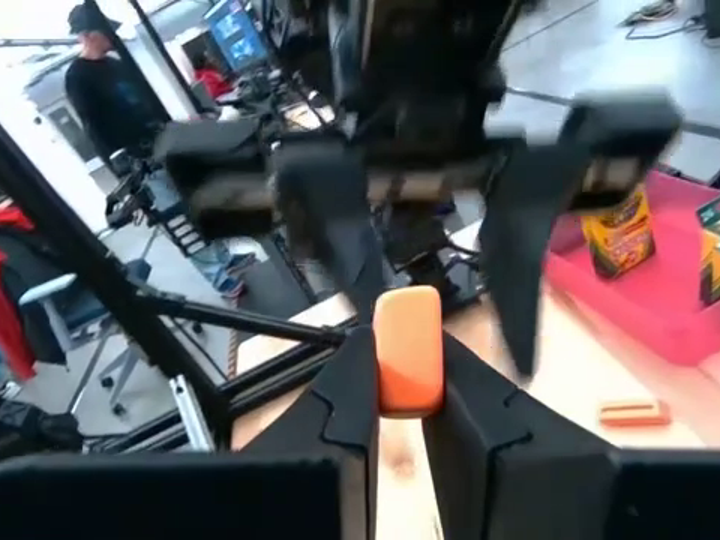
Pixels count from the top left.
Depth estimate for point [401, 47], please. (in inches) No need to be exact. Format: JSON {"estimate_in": 7}
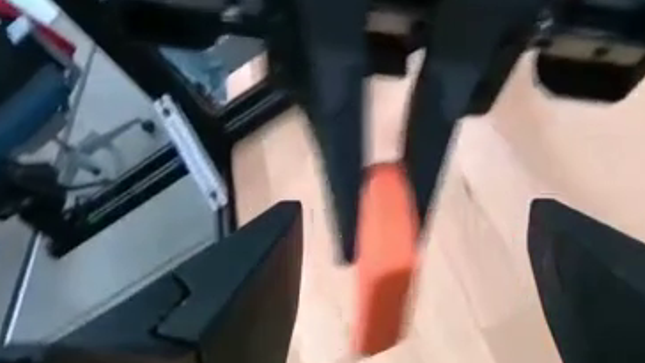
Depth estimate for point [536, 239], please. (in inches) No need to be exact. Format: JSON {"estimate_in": 4}
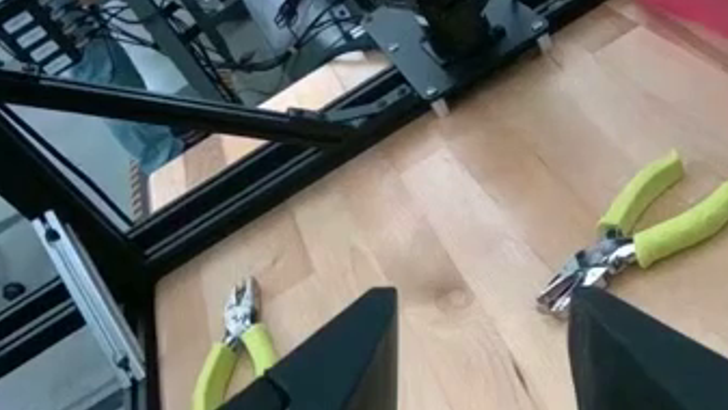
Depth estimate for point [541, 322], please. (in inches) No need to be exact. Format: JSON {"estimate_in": 16}
